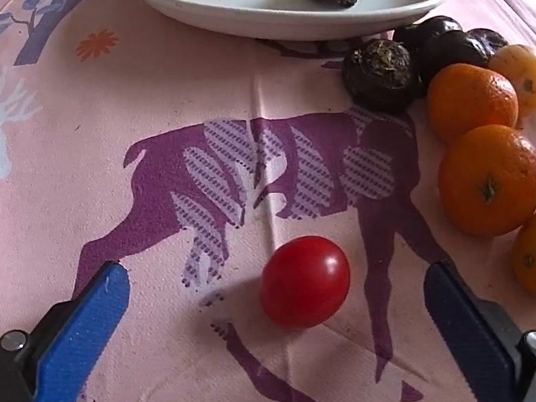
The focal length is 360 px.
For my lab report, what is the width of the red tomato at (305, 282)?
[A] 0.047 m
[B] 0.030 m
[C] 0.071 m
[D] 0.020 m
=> B
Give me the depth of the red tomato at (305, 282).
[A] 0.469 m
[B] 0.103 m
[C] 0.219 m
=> B
